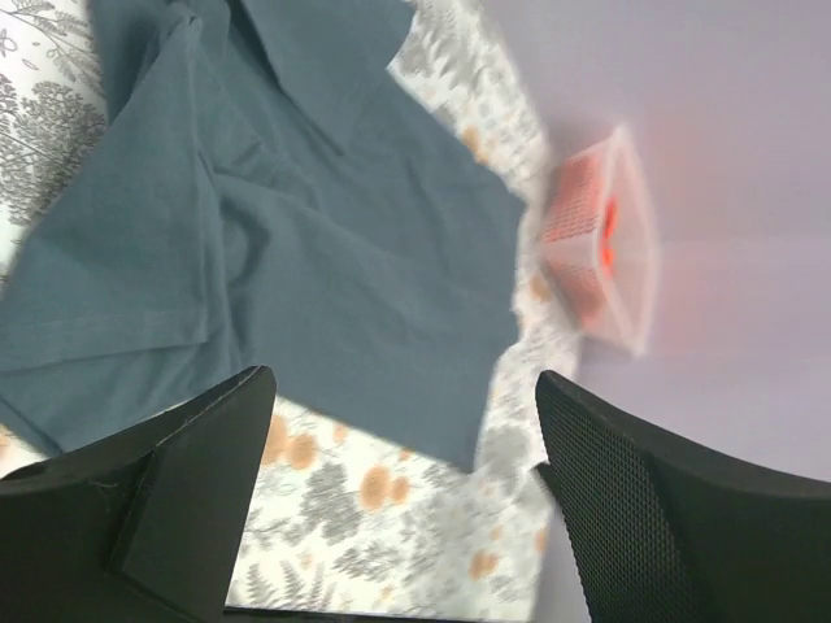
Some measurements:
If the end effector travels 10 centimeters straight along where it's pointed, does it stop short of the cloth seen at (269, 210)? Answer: Yes
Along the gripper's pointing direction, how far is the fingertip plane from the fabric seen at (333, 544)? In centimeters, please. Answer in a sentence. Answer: The remaining forward travel before the fingers are even with the fabric seen at (333, 544) is 4.6 centimeters.
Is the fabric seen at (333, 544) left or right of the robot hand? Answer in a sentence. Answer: With respect to the fingers, the fabric seen at (333, 544) is located on the left.
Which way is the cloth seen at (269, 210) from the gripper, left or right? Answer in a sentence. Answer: To reach the cloth seen at (269, 210), the hand has to go left.
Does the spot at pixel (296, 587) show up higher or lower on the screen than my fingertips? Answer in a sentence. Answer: The spot at pixel (296, 587) is lower in the image.
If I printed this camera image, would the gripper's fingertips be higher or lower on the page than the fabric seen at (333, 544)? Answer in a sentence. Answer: The gripper's fingertips are higher in the camera image.
